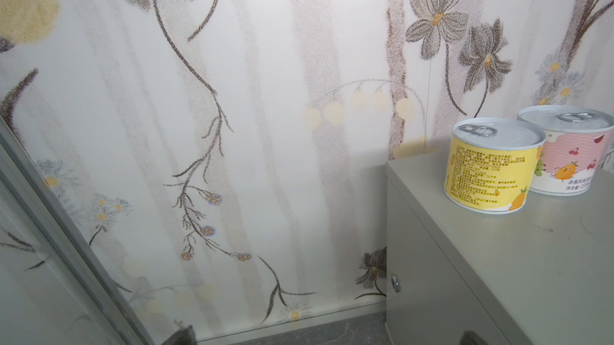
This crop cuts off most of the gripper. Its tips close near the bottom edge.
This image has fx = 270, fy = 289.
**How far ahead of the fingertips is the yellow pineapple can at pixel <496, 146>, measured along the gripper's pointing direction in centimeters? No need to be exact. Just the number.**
15

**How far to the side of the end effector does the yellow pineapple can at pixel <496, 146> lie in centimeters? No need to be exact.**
15 right

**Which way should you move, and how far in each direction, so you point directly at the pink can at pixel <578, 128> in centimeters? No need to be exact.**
23 right, 3 up

